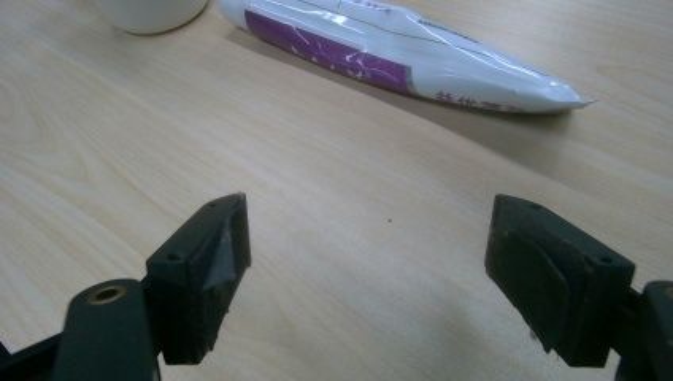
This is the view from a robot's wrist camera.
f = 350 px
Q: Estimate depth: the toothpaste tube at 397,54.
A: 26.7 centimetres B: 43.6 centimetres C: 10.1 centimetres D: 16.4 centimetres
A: D
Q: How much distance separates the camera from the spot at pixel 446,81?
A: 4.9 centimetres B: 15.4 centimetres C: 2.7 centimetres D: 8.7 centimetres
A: B
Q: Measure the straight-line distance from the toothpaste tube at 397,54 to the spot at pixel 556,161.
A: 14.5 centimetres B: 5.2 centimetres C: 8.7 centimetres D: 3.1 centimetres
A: C
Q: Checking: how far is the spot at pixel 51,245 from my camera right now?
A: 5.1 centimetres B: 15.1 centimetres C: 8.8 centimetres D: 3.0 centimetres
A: B
